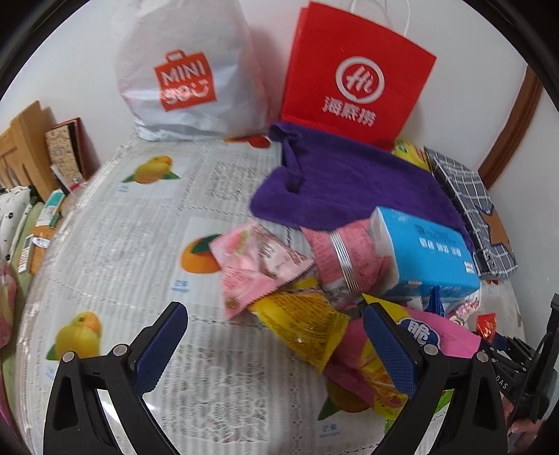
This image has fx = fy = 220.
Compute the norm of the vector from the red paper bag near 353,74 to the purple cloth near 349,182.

0.190m

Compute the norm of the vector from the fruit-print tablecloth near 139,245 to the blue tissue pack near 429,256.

0.290m

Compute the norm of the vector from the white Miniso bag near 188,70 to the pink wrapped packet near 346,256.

0.318m

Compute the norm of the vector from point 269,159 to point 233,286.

0.228m

